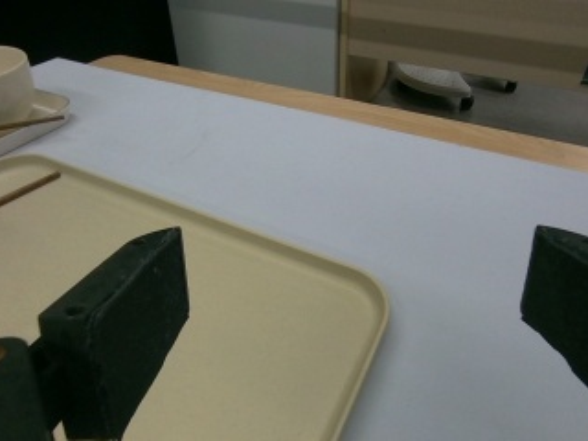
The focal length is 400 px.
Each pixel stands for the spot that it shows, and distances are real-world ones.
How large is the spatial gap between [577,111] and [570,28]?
772 millimetres

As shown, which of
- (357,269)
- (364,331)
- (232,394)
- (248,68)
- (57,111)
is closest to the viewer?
(232,394)

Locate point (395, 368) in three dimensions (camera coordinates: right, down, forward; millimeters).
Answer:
(57, 82, 218)

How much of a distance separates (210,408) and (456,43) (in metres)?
1.360

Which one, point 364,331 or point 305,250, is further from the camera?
point 305,250

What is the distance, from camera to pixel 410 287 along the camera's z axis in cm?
26.1

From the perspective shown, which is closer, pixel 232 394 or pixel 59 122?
pixel 232 394

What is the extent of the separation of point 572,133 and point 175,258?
1886 millimetres

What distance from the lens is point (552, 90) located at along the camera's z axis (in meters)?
1.839

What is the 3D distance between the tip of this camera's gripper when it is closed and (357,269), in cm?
15.0

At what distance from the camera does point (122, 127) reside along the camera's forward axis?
1.465ft

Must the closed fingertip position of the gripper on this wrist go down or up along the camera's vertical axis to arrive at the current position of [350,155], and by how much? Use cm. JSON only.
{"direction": "up", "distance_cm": 7.2}

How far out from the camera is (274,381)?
0.214 m

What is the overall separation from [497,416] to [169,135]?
15.00 inches

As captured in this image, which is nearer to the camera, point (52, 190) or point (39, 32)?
point (52, 190)

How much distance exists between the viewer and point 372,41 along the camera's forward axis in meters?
1.377

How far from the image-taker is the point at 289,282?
0.873ft

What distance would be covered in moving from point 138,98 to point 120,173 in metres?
0.170

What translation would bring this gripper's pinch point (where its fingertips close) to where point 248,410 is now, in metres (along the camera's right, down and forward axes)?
(-0.038, 0.088, 0.091)

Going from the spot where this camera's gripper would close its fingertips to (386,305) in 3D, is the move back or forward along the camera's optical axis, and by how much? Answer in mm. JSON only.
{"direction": "forward", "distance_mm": 122}

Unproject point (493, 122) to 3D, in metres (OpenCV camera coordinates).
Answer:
(0.841, -0.415, 1.628)

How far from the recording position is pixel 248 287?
26.4cm

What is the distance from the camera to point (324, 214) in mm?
322

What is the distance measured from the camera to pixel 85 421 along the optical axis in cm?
6.5

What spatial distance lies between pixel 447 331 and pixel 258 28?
1527 mm

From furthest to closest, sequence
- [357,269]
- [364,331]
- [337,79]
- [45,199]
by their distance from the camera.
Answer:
[337,79] > [45,199] > [357,269] > [364,331]

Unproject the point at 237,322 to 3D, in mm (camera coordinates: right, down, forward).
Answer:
(-34, 62, 244)
